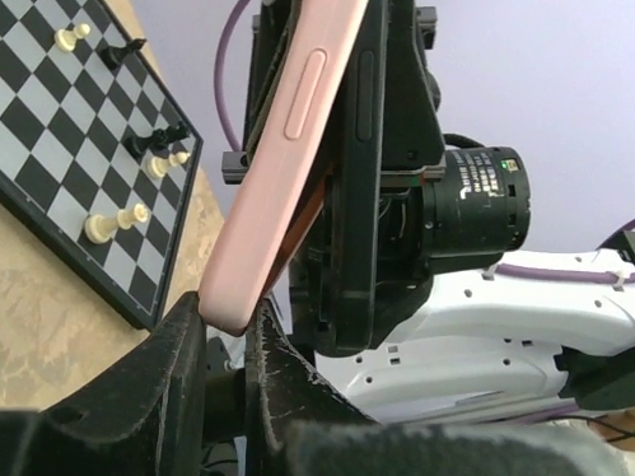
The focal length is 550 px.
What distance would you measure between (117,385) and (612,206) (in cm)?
73.0

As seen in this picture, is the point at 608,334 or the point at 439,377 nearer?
the point at 608,334

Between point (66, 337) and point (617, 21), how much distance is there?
662 millimetres

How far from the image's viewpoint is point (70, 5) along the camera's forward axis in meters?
0.519

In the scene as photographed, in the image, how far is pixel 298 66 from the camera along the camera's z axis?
10.6 cm

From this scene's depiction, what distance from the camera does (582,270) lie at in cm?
38.3

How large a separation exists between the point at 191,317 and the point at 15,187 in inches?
13.41

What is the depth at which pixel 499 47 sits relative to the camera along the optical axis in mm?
664

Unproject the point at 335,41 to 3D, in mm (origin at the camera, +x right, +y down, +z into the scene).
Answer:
(3, -38, 104)

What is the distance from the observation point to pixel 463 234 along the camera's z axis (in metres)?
0.284

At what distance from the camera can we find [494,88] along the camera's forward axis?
0.678m

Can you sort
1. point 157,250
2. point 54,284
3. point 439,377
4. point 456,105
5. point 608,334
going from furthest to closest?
point 456,105 → point 157,250 → point 439,377 → point 54,284 → point 608,334

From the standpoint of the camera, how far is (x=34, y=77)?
17.29 inches

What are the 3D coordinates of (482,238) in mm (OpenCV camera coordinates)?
(82, 0, 285)

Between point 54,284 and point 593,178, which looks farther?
point 593,178

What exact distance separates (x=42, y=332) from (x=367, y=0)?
0.385 metres

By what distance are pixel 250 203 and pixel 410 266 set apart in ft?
0.677

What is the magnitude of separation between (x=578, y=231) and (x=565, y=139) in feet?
0.382

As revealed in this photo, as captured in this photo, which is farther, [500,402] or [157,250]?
[157,250]

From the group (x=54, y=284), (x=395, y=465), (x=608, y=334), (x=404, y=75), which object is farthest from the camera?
(x=54, y=284)

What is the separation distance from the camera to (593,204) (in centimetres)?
70.3

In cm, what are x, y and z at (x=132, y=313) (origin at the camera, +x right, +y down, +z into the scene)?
(-16.6, 6.8, 47.8)

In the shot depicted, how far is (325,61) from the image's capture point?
10.5 cm
